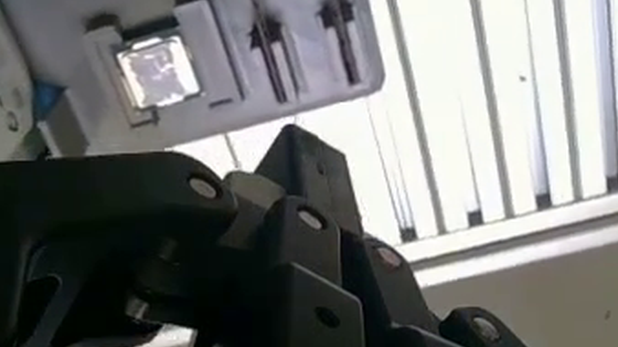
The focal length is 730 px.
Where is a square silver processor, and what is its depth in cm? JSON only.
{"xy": [158, 70], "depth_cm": 35.3}
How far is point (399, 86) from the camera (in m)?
0.379
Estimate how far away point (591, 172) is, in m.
0.405
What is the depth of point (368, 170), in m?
0.405
